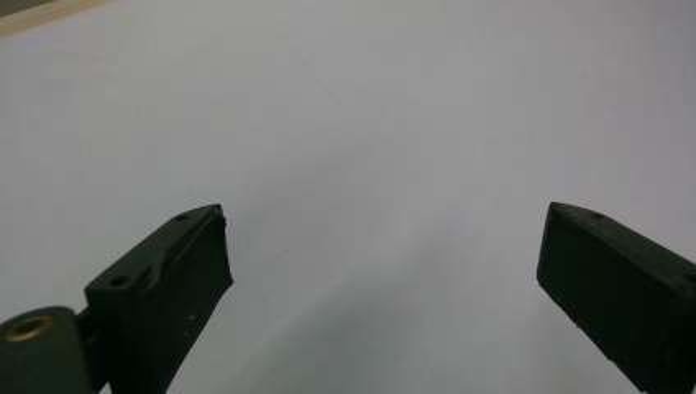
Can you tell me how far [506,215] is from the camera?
6.49 inches

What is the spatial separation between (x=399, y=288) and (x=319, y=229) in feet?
0.146

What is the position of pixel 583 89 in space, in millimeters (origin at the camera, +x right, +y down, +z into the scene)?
(142, -65, 214)

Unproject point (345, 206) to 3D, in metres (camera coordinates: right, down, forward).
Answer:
(-0.001, 0.004, 0.171)

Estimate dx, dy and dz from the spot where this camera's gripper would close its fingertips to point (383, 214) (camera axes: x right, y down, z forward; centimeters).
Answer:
(0.7, 0.0, 5.4)

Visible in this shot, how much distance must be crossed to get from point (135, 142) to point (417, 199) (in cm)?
16.0

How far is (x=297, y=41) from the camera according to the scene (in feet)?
0.823

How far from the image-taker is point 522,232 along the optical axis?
15.9 cm

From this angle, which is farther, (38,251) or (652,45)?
(652,45)

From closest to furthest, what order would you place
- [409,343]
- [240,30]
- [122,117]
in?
[409,343]
[122,117]
[240,30]

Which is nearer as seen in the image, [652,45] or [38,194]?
[38,194]

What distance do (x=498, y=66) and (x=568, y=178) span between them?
0.093 meters

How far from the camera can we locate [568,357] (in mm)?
130

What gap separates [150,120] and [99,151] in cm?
3.2

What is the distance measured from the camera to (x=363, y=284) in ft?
0.486

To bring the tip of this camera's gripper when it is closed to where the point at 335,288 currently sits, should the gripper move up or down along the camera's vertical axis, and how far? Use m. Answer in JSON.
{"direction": "down", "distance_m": 0.030}

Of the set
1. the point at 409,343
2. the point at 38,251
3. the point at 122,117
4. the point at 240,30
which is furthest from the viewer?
the point at 240,30

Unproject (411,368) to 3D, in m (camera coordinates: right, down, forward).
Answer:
(0.023, 0.062, 0.129)

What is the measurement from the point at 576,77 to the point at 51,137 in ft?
1.040

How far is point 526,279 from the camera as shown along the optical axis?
0.482 feet

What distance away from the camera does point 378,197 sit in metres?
0.173

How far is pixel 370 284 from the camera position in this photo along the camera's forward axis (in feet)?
0.486

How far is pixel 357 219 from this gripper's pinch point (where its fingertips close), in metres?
0.053

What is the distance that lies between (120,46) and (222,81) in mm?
95

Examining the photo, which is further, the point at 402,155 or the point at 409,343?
the point at 402,155

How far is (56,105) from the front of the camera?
220mm

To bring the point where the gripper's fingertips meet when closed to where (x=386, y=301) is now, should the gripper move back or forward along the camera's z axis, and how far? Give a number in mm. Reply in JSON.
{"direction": "forward", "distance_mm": 30}
